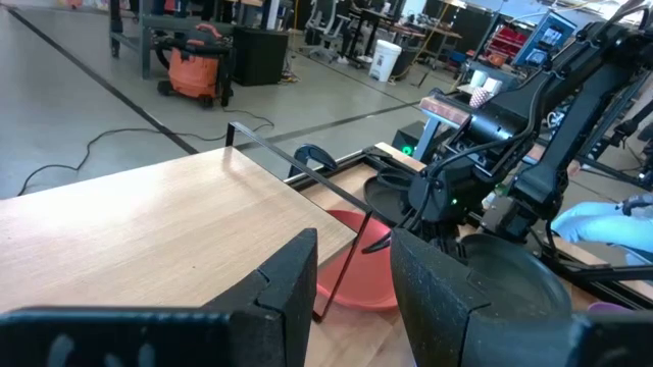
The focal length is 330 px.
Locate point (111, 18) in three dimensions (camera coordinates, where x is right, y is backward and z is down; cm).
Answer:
(-207.7, -313.1, -160.7)

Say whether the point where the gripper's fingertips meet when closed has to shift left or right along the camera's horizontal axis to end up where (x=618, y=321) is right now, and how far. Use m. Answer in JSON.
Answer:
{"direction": "right", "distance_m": 0.021}

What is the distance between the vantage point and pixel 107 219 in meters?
0.26

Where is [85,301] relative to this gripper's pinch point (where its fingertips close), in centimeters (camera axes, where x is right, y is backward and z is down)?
(-16.0, -9.2, 5.2)

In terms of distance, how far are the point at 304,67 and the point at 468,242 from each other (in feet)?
14.93

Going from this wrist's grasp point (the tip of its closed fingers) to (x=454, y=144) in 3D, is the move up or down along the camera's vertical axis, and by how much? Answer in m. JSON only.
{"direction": "up", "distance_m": 0.075}

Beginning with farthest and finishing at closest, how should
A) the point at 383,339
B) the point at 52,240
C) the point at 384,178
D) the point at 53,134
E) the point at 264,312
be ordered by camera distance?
the point at 53,134, the point at 384,178, the point at 383,339, the point at 52,240, the point at 264,312

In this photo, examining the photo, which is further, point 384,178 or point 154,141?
point 154,141

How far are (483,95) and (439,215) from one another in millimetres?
1662

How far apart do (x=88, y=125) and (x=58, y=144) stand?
0.907 ft

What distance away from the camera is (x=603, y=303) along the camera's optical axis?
586 millimetres

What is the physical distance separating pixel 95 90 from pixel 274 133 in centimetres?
142.7

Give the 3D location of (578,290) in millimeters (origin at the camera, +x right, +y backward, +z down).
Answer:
(475, -623, 198)

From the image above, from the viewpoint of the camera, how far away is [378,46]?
494.4 cm

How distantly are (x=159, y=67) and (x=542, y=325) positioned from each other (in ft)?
12.60

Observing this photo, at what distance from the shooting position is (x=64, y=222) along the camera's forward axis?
0.24m

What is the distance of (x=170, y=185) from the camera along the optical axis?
0.31m

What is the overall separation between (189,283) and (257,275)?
0.617 feet

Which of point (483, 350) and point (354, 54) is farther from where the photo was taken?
point (354, 54)

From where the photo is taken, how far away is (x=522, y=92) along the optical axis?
0.41 meters

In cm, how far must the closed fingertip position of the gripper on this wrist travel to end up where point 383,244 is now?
43.2

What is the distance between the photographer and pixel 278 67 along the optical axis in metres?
3.65

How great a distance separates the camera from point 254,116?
293.7cm

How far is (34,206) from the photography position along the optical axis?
0.816 feet

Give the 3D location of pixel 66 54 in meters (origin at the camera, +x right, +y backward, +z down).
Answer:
(-2.371, -2.961, -1.196)

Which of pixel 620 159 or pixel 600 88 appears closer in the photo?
pixel 600 88

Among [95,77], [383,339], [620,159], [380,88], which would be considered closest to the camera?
[383,339]
